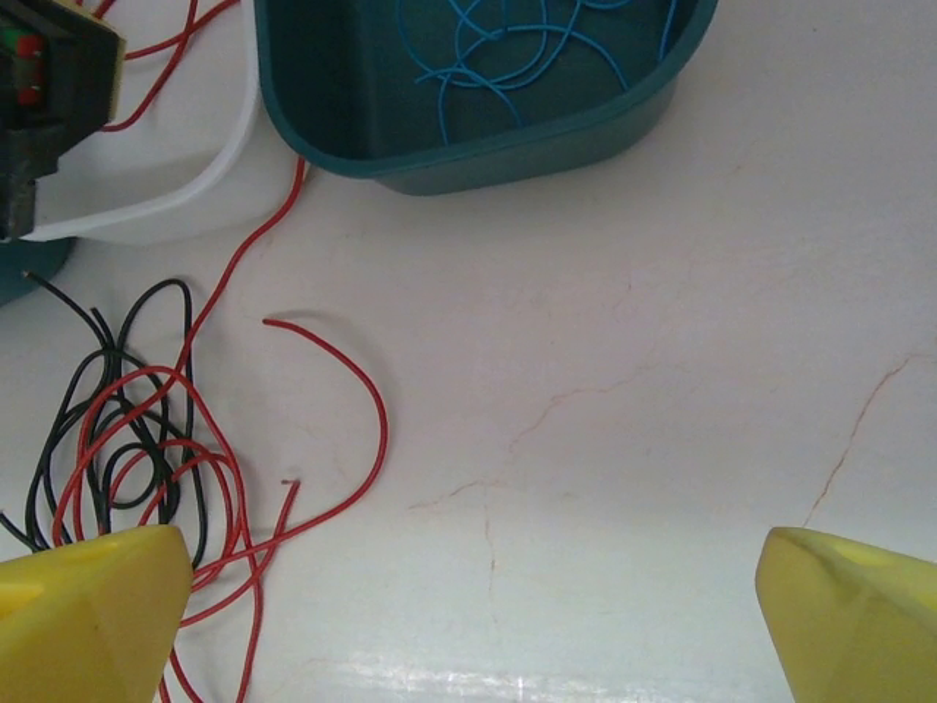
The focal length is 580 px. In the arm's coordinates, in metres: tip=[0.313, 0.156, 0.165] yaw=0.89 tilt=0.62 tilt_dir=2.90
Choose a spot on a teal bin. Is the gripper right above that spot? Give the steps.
Teal bin: pixel (346, 101)
Where the gripper would land: (578, 463)
Gap right in the image ≈ -0.101 m
Gap up in the image ≈ 0.161 m
Image right, in the arm's axes = (cos(yaw), sin(yaw)) = (cos(0.89), sin(0.89)) = (0.629, 0.777)
Image up, in the arm's axes = (-sin(yaw), cos(yaw)) = (-0.777, 0.629)
Move = gap right · image right + gap up · image up = -0.101 · (0.629, 0.777) + 0.161 · (-0.777, 0.629) = (-0.189, 0.023) m
Goal = tip + move = (0.313, 0.156) + (-0.189, 0.023) = (0.124, 0.179) m
Length of the move = √((-0.189)² + 0.023²) = 0.190 m
Lined up (within 0.02 m)? 0.190 ≥ 0.02, so no
